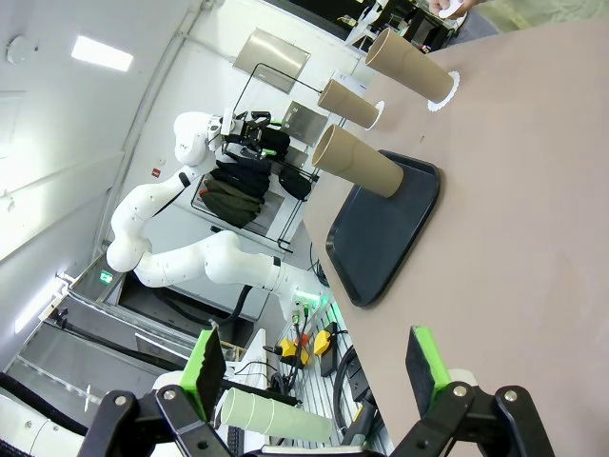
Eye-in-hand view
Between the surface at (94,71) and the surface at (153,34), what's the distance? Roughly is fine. 1.0 m
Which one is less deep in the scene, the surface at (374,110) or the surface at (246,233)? the surface at (374,110)
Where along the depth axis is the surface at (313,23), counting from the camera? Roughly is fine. 3.8 m
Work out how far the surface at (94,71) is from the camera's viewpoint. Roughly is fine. 2.4 m
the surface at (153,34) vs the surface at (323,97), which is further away the surface at (153,34)
